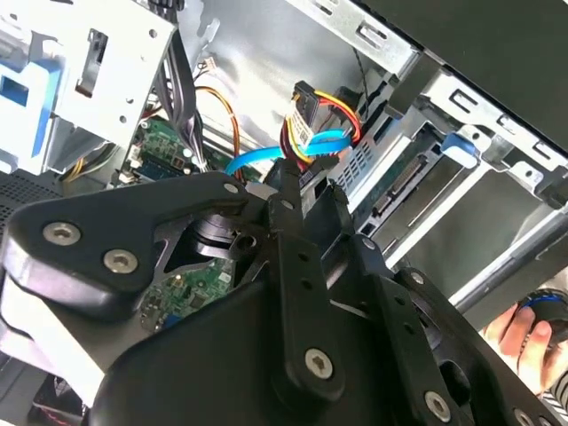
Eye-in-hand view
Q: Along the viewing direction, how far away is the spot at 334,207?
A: 14.0 centimetres
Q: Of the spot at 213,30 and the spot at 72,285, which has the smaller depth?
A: The spot at 72,285
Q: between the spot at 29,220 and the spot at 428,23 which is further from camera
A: The spot at 428,23
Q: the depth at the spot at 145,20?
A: 13.7 centimetres
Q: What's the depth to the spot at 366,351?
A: 8.0 centimetres
